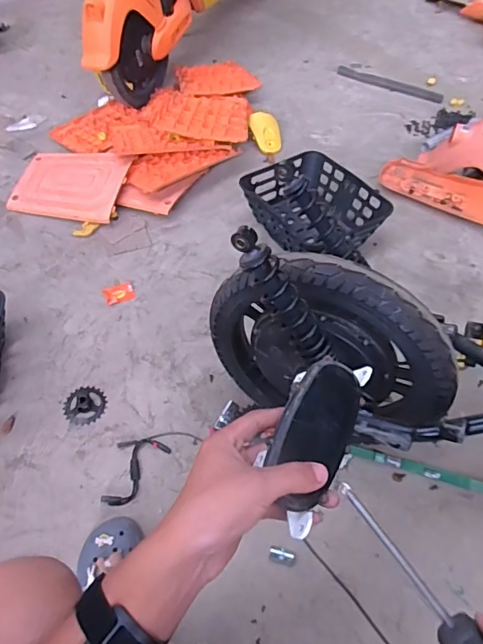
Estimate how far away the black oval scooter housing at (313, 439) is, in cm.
38.7
